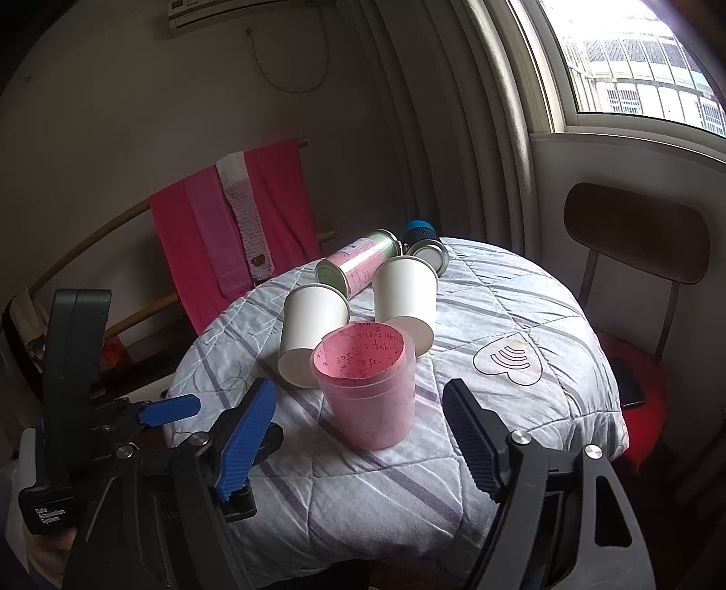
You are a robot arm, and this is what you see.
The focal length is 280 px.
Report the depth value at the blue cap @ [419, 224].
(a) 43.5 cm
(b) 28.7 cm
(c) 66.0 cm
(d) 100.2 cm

(a) 43.5 cm

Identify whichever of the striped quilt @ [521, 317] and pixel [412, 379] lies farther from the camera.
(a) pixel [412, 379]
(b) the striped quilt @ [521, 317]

(b) the striped quilt @ [521, 317]

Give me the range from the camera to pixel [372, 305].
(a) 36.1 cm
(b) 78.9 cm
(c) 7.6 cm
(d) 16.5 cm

(a) 36.1 cm

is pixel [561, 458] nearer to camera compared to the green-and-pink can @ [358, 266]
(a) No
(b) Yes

(b) Yes

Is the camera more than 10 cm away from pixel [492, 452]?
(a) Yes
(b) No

(b) No

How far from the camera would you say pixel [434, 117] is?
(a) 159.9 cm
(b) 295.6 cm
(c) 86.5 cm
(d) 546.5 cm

(c) 86.5 cm

